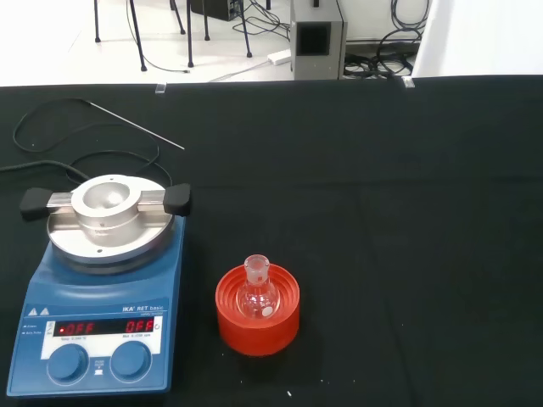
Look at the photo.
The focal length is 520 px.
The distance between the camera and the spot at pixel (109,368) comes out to 20 inches.
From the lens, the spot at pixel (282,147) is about 34 inches away.
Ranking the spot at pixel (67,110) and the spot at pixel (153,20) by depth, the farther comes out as the spot at pixel (153,20).
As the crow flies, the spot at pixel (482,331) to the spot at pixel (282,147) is 17 inches.
